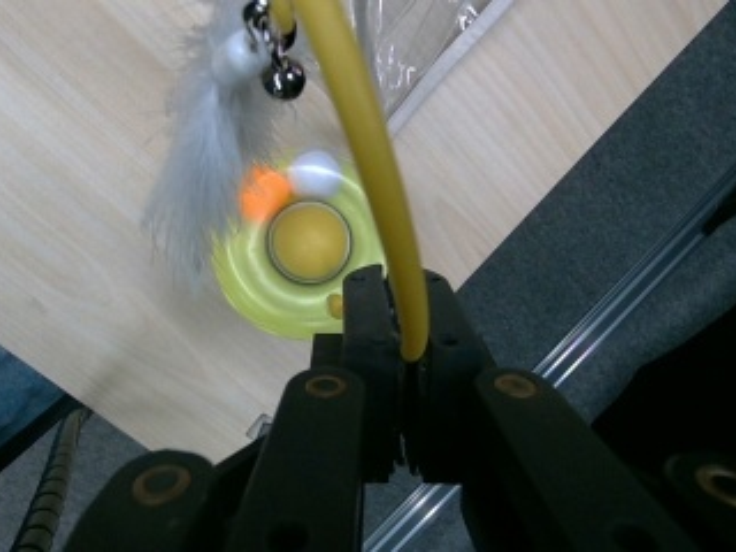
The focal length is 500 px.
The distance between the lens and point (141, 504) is 0.05 metres.
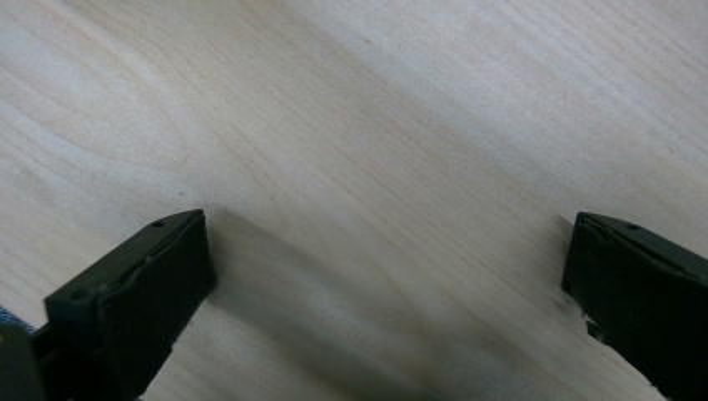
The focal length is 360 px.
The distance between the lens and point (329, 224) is 0.10 metres.
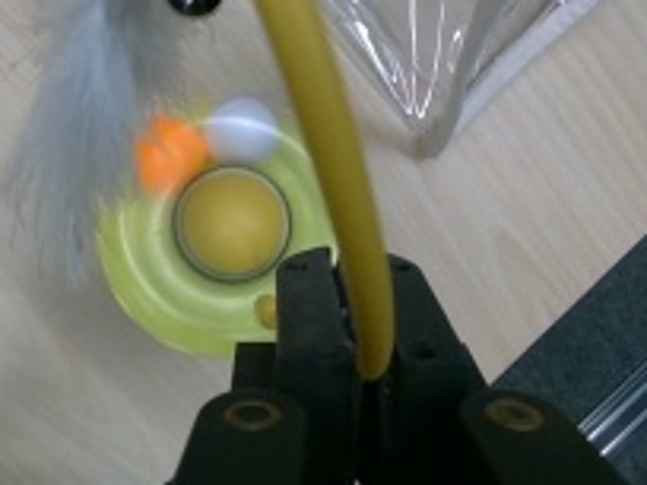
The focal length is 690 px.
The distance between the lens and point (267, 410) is 0.07 metres.
